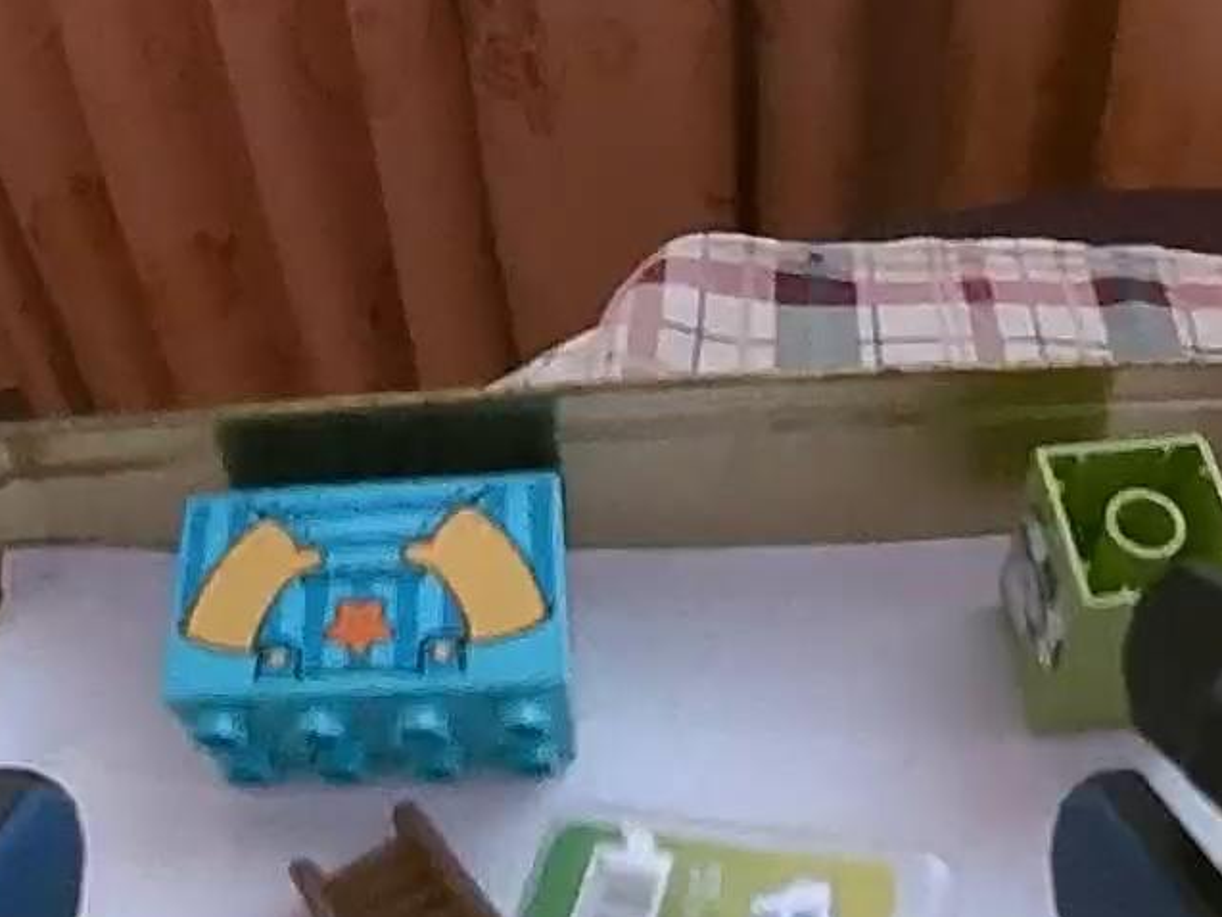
Tell me the width of the blue printed brick located at x=346, y=626 in the real world. Measure in mm. Just the number.
62
I'd like the distance from the camera to the metal tray. Measure in mm. Just the number.
202
